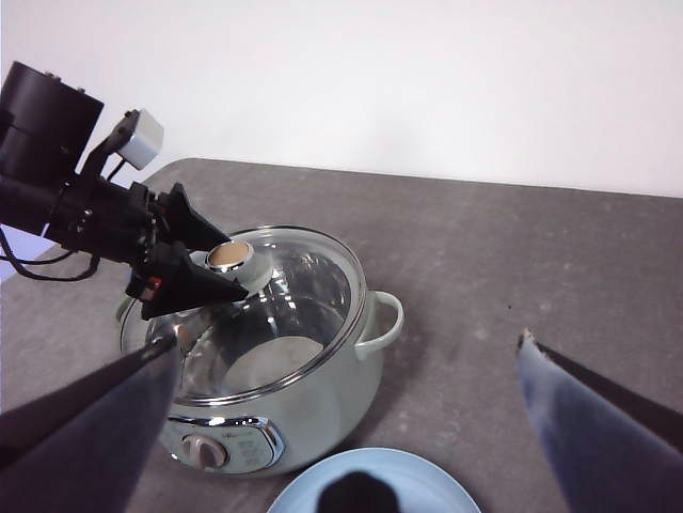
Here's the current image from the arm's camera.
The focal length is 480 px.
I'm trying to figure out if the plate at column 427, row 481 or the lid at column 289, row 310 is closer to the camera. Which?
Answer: plate
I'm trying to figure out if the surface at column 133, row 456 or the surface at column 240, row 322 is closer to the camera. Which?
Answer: surface at column 133, row 456
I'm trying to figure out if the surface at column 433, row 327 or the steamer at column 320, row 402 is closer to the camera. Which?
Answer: steamer at column 320, row 402
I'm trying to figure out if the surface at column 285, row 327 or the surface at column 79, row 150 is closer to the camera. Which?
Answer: surface at column 79, row 150
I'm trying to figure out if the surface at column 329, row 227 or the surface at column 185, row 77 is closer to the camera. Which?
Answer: surface at column 329, row 227
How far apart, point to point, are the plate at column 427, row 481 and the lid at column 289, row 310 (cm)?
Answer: 23.9
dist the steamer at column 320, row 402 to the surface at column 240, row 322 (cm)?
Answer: 19.5
